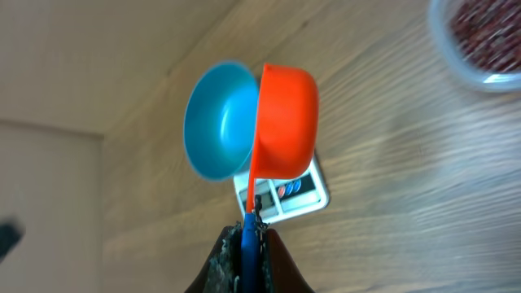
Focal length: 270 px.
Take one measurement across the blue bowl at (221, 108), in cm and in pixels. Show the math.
Physical size ≈ 16.7 cm
Edges: (213, 179), (226, 61)
Size in pixels = √((226 - 213)² + (179 - 61)²) = 119 px
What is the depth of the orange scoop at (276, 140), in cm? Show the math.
Physical size ≈ 2.6 cm
Edges: (255, 138), (313, 145)
Size in pixels = √((313 - 255)² + (145 - 138)²) = 58 px
Distance = focal length · physical size / size in pixels = 270 · 2.6 / 58 = 12.1 cm
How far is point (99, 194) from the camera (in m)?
0.939
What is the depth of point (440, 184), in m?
0.274
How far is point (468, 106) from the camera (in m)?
0.265
